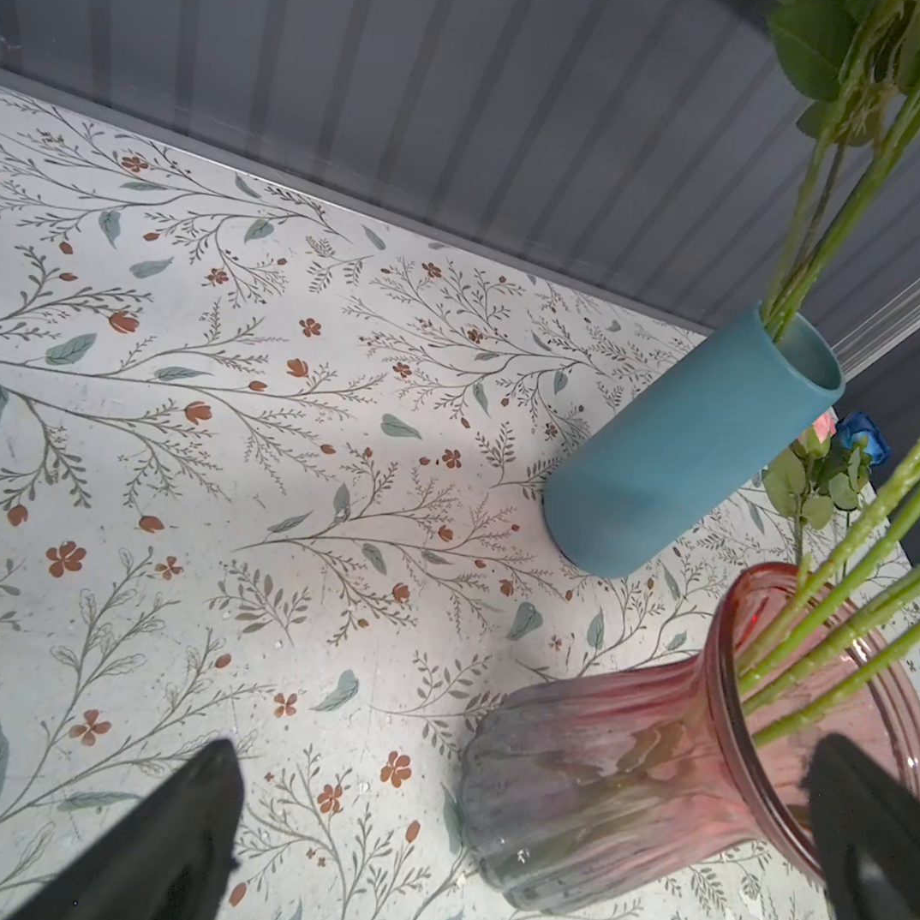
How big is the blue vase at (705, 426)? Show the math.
True size ≈ 22.3 cm
Opposite edges: (560, 550), (818, 331)
Apparent size = √((818 − 560)² + (550 − 331)²) = 338 px
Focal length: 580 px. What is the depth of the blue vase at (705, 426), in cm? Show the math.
Depth = focal length × true size ÷ apparent size = 580 × 22.3 ÷ 338 = 38.3 cm
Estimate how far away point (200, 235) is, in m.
0.433
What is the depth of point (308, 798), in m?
0.289
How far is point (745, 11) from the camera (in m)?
0.485
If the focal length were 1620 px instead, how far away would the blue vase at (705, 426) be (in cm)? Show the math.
Depth = focal length × true size ÷ apparent size = 1620 × 22.3 ÷ 338 = 106.9 cm
